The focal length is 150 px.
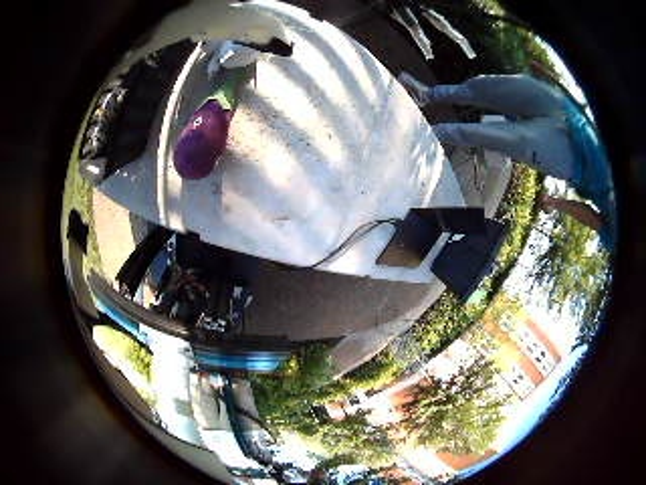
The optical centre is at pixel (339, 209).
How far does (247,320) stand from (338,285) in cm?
89.8

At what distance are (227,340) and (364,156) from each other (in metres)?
0.525

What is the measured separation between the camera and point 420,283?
2174 mm

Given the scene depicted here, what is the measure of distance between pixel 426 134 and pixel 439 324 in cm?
466.8

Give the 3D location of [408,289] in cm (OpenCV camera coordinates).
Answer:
(108.1, 99.3, 205.8)

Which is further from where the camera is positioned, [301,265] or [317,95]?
[301,265]

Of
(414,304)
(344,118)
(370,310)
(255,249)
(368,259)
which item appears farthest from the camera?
(414,304)

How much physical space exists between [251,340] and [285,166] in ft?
1.279

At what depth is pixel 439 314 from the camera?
3.154 metres

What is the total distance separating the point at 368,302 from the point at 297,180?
1782 millimetres

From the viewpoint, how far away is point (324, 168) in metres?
0.326

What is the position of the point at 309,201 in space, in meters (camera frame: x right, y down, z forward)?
(-0.064, -0.053, 0.349)

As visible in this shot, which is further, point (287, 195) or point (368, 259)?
point (368, 259)

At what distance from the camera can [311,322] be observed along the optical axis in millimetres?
1441

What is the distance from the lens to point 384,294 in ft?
5.792

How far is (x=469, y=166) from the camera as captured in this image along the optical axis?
1329mm

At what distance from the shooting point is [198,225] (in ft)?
0.869

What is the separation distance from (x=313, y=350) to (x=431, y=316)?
133.22 inches

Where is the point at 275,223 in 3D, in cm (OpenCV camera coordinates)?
(-14.4, -0.2, 34.0)

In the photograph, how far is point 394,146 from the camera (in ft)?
1.222

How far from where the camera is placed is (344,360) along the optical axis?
2.721 metres

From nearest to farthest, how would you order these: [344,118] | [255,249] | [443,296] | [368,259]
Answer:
[344,118]
[255,249]
[368,259]
[443,296]
